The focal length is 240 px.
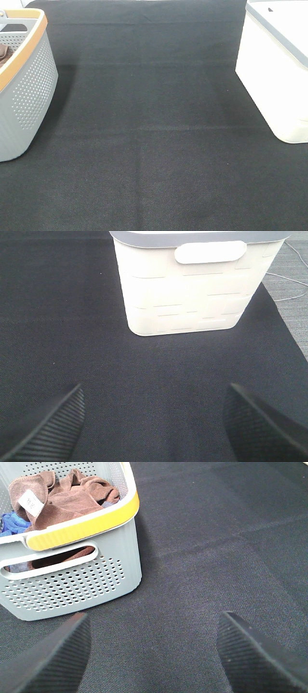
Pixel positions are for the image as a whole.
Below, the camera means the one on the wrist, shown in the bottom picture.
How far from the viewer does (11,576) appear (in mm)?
310

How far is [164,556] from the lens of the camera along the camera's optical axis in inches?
19.19

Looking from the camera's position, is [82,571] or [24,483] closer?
[82,571]

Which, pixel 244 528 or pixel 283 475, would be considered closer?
pixel 244 528

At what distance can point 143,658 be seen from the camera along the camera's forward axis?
14.04 inches

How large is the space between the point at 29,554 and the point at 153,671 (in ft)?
0.754

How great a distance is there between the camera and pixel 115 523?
0.292 m

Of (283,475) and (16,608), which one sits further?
(283,475)

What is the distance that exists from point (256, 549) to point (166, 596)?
0.211 metres

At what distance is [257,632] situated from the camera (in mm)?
97

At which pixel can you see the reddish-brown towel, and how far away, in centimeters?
(62, 497), 50.8 centimeters

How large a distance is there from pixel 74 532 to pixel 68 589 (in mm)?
115

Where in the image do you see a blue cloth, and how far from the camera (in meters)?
(10, 523), 0.464 meters

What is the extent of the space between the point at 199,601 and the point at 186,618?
0.136 ft

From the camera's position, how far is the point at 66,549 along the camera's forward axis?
294 mm

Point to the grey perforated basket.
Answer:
(67, 589)

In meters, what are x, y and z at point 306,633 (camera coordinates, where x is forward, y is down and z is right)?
(0.359, 0.100, 0.229)

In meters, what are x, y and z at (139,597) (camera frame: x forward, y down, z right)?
(0.427, 0.055, -0.025)

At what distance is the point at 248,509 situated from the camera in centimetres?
56.1

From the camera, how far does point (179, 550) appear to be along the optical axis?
49.5 cm
